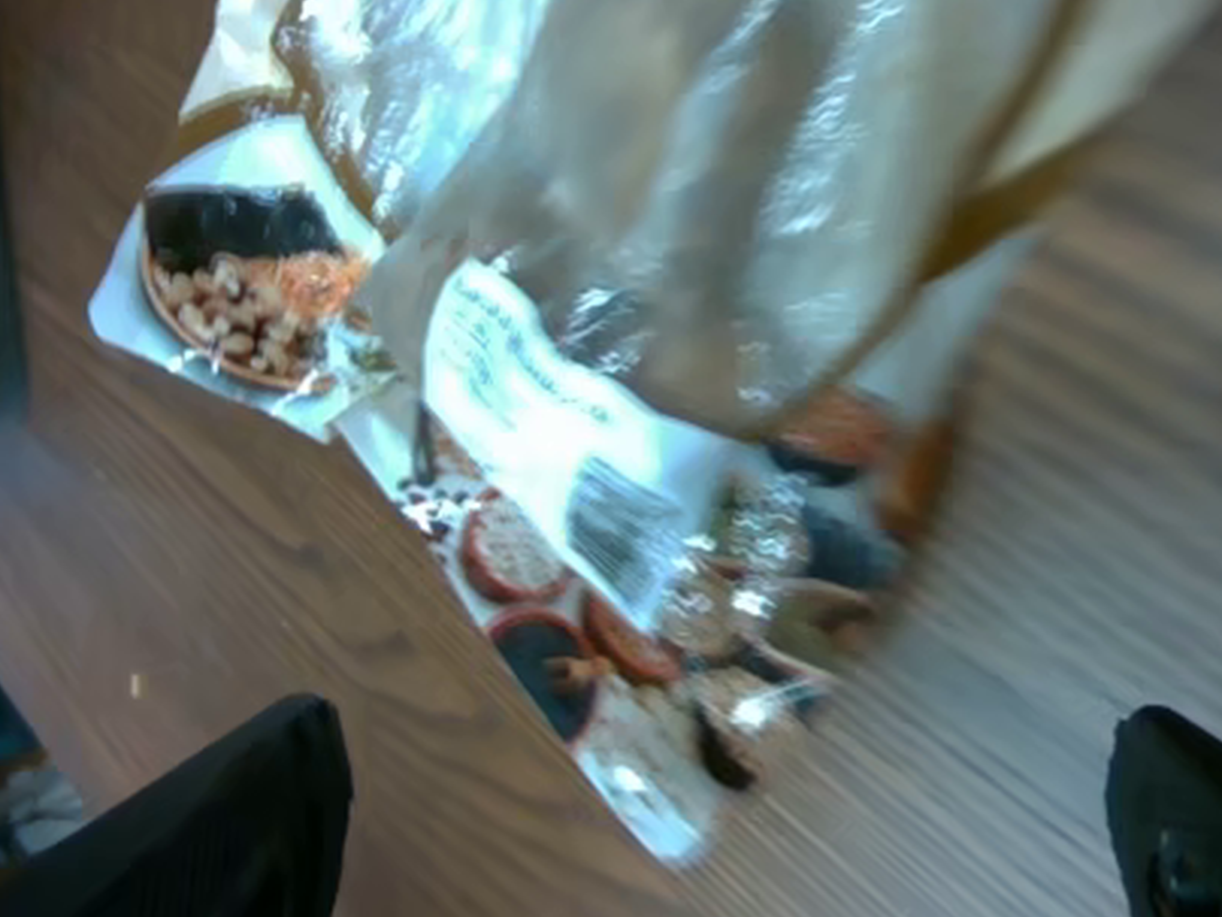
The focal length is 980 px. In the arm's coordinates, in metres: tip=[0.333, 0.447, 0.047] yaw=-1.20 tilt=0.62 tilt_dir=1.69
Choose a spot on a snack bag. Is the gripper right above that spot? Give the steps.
Snack bag: at (694, 92)
Spot straight below the gripper: (974, 549)
Offset right in the picture ≈ -0.030 m
Offset up in the picture ≈ 0.061 m
Picture right, in the arm's axes = (cos(yaw), sin(yaw)) = (cos(-1.20), sin(-1.20)) = (0.362, -0.932)
Picture up, in the arm's axes = (-sin(yaw), cos(yaw)) = (0.932, 0.362)
Move = offset right · picture right + offset up · picture up = -0.030 · (0.362, -0.932) + 0.061 · (0.932, 0.362) = (0.046, 0.050) m
Goal = tip + move = (0.333, 0.447) + (0.046, 0.050) = (0.379, 0.497) m
Length of the move = √(0.046² + 0.050²) = 0.068 m
Lined up (within 0.02 m)? 0.068 ≥ 0.02, so no
